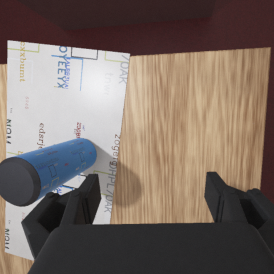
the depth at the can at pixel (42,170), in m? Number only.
0.204
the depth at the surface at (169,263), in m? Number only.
0.061
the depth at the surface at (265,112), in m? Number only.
0.253
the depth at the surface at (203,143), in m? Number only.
0.280
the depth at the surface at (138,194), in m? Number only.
0.317
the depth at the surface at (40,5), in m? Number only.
0.847
